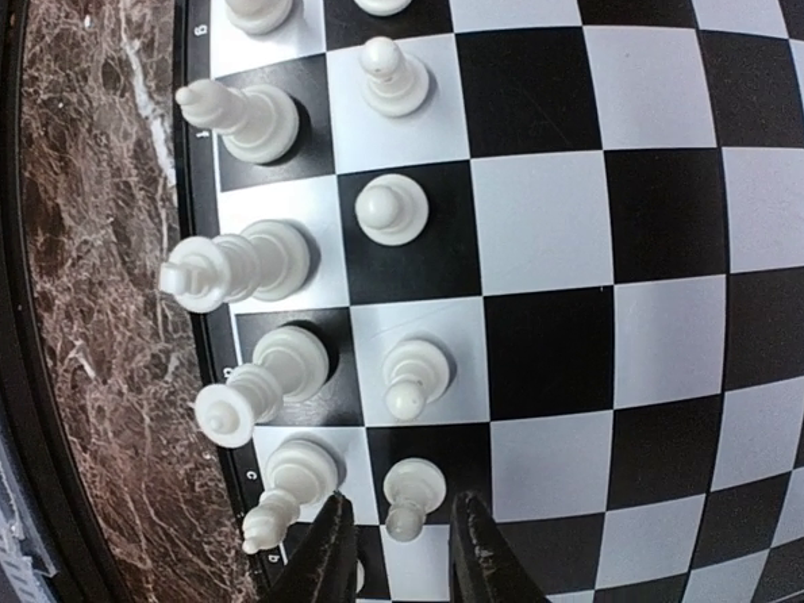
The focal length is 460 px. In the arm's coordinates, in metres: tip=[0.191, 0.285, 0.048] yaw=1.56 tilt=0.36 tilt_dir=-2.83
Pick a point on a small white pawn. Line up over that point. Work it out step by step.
Small white pawn: pixel (415, 484)
Going straight down, the gripper lands at: (403, 510)
Gap right in the image ~ 0.002 m
Gap up in the image ~ 0.000 m
Image right, in the arm's axes = (cos(yaw), sin(yaw)) = (cos(1.56), sin(1.56)) = (0.011, 1.000)
Image up, in the arm's axes = (-sin(yaw), cos(yaw)) = (-1.000, 0.011)
Move = gap right * image right + gap up * image up = 0.002 * (0.011, 1.000) + 0.000 * (-1.000, 0.011) = (0.000, 0.002) m
New position = tip + move = (0.191, 0.285) + (0.000, 0.002) = (0.191, 0.287) m
Distance to move = sqrt(0.000**2 + 0.002**2) = 0.002 m
Already lined up (within 0.02 m)? 0.002 < 0.02, so yes
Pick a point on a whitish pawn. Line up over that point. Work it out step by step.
Whitish pawn: pixel (388, 99)
Going straight down, the gripper lands at: (403, 510)
Gap right in the image ~ -0.004 m
Gap up in the image ~ 0.090 m
Image right, in the arm's axes = (cos(yaw), sin(yaw)) = (cos(1.56), sin(1.56)) = (0.011, 1.000)
Image up, in the arm's axes = (-sin(yaw), cos(yaw)) = (-1.000, 0.011)
Move = gap right * image right + gap up * image up = -0.004 * (0.011, 1.000) + 0.090 * (-1.000, 0.011) = (-0.090, -0.003) m
New position = tip + move = (0.191, 0.285) + (-0.090, -0.003) = (0.101, 0.282) m
Distance to move = sqrt((-0.090)**2 + (-0.003)**2) = 0.090 m
Already lined up (within 0.02 m)? 0.090 >= 0.02, so no
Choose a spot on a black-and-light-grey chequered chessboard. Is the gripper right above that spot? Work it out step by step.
Black-and-light-grey chequered chessboard: pixel (624, 143)
Going straight down, the gripper lands at: (403, 510)
Gap right in the image ~ 0.050 m
Gap up in the image ~ 0.083 m
Image right, in the arm's axes = (cos(yaw), sin(yaw)) = (cos(1.56), sin(1.56)) = (0.011, 1.000)
Image up, in the arm's axes = (-sin(yaw), cos(yaw)) = (-1.000, 0.011)
Move = gap right * image right + gap up * image up = 0.050 * (0.011, 1.000) + 0.083 * (-1.000, 0.011) = (-0.082, 0.051) m
New position = tip + move = (0.191, 0.285) + (-0.082, 0.051) = (0.109, 0.336) m
Distance to move = sqrt((-0.082)**2 + 0.051**2) = 0.097 m
Lined up (within 0.02 m)? 0.097 >= 0.02, so no
